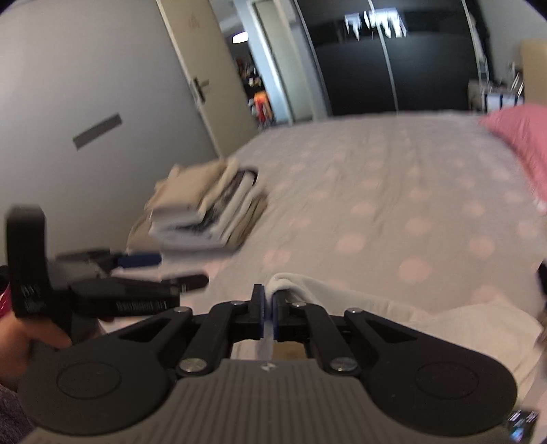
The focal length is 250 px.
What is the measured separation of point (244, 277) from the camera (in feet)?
2.026

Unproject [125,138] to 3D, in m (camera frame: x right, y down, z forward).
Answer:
(-1.077, -0.696, 1.576)

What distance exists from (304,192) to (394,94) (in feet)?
5.866

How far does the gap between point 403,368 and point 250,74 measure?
418.7 centimetres

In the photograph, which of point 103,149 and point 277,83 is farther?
point 277,83

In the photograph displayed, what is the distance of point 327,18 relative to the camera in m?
1.654

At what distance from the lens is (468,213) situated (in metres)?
0.531

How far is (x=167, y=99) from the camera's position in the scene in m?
1.787

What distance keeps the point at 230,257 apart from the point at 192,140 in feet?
5.623

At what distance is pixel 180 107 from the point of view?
1901mm

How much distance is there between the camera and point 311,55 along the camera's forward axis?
1964 millimetres

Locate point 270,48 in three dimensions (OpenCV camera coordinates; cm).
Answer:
(-1.6, -248.7, 280.9)

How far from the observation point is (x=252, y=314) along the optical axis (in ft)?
0.319

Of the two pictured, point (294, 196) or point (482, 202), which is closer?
point (482, 202)

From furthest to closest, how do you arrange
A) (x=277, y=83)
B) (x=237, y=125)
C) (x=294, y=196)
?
(x=277, y=83)
(x=237, y=125)
(x=294, y=196)

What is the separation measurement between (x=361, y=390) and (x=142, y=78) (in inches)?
87.32

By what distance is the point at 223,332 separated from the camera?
75 millimetres
